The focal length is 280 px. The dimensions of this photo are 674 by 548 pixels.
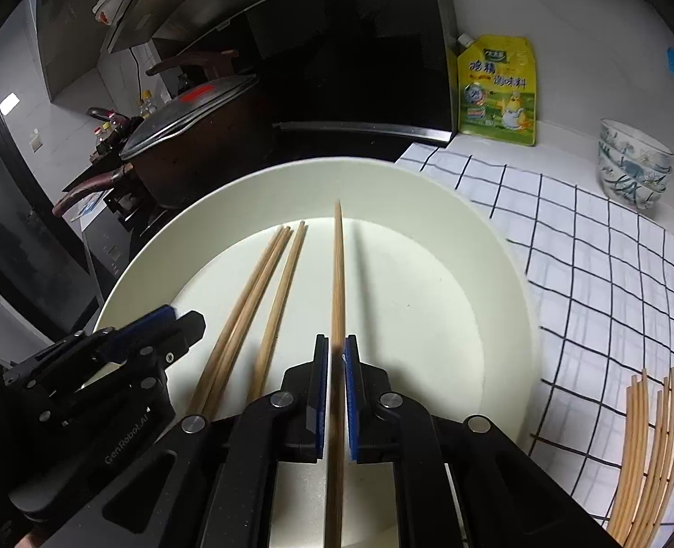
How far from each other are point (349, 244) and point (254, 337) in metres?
0.103

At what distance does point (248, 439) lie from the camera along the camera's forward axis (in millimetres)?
58

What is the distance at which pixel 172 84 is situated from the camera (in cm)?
63.9

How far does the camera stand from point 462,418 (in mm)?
126

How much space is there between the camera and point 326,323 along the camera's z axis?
0.606ft

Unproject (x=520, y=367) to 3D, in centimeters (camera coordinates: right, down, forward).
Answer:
(7.7, 3.9, 9.4)

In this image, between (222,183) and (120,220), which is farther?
(120,220)

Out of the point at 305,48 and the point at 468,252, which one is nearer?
the point at 468,252

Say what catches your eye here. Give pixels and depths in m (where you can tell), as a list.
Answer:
- checked cloth [583,252]
- yellow seasoning pouch [499,93]: 0.297 m
- chopstick [338,261]
- cream round plate [506,266]: 0.120 m

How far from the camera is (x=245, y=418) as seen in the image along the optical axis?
0.215 ft

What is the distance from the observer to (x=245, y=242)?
0.847ft

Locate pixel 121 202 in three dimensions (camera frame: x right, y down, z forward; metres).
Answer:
(-0.566, -0.192, 0.560)

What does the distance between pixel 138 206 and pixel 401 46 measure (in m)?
0.609

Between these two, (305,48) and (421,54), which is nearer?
(421,54)

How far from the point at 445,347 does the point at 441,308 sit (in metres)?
0.027

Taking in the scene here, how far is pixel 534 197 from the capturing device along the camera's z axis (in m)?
0.238

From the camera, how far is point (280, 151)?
324 millimetres

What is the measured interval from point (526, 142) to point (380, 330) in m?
0.377
